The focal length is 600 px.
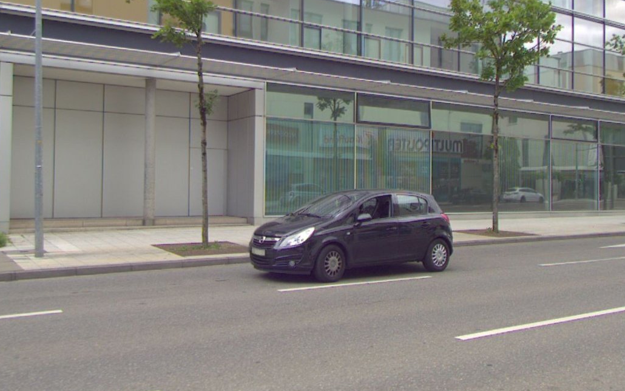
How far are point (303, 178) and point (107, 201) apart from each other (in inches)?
1286

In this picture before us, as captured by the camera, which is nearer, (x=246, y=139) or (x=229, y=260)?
(x=229, y=260)

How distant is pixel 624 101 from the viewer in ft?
99.2

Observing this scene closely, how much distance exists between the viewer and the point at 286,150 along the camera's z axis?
48551 mm

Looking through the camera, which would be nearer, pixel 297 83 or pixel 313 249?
pixel 313 249

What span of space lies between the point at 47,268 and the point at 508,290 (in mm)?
7313

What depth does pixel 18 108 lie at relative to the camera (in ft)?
52.4

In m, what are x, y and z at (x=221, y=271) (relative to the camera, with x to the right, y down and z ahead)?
(-1.61, 1.27, 10.33)

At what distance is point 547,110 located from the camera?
26949 millimetres

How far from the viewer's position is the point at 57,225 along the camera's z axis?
15078 millimetres

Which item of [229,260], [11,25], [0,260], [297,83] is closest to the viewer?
[0,260]

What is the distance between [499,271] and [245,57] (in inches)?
412

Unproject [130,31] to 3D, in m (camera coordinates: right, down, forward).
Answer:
(-5.02, -4.33, 15.90)

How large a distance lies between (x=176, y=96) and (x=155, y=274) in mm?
9947

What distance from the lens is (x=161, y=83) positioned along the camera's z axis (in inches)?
704

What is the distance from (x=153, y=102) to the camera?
18266mm

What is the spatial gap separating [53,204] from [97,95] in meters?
3.35

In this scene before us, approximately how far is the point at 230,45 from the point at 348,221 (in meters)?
9.66

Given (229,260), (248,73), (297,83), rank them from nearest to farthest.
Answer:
(229,260)
(248,73)
(297,83)

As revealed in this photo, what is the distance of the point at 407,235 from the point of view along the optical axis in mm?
10728

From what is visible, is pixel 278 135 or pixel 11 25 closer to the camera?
pixel 11 25

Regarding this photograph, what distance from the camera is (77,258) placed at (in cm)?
1080

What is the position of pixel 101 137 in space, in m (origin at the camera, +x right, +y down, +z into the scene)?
(-6.34, -1.66, 17.36)
